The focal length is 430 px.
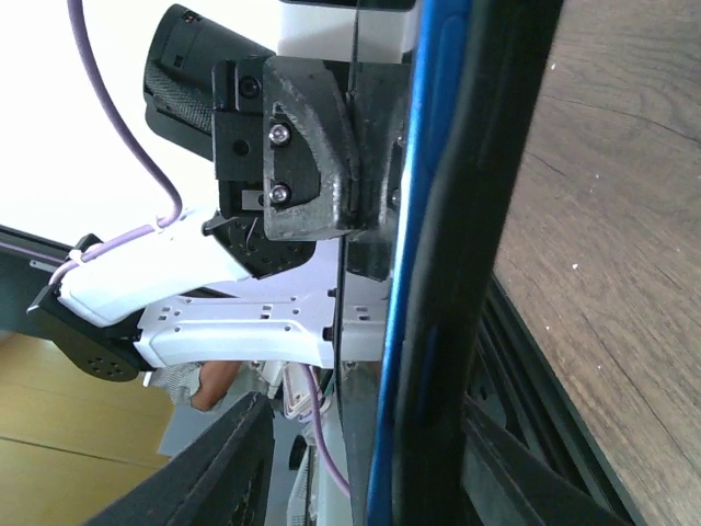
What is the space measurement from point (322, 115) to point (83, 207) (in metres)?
0.699

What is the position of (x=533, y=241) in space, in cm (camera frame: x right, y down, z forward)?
(17.8, -2.0, 40.9)

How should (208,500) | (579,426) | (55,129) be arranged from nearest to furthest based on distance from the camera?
(208,500) < (579,426) < (55,129)

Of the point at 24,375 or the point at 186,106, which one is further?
the point at 24,375

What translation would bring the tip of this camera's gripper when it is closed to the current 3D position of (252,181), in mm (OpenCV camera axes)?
(-41, -68, 80)

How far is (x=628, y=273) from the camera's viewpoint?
0.969 feet

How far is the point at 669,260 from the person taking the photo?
10.61 inches

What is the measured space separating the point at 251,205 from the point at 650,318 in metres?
0.256

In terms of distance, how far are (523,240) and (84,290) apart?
0.409 m

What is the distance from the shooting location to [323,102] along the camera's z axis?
126 mm

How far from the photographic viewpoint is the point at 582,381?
0.996 feet

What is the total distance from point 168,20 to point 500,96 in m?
0.224

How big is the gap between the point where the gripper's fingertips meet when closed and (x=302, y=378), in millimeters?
808

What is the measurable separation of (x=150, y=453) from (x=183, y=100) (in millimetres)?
3670

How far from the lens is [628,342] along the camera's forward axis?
0.278m

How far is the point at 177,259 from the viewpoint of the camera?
0.327m

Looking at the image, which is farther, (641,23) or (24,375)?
(24,375)

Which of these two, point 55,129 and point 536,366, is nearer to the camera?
point 536,366

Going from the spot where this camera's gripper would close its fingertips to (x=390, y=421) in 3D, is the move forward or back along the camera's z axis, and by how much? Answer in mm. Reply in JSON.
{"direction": "back", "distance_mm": 25}

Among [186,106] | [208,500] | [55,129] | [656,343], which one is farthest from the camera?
[55,129]

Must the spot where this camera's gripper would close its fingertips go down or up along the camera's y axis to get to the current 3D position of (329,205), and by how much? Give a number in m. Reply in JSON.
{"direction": "up", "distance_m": 0.049}

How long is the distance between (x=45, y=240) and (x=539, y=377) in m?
0.772

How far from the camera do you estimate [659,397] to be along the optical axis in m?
0.248

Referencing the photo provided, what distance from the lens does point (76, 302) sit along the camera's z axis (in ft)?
1.207

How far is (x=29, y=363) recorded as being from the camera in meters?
3.290

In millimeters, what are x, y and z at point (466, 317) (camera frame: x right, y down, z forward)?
(17, 8, 60)

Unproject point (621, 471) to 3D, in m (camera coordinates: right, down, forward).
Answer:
(0.165, 0.126, 0.255)
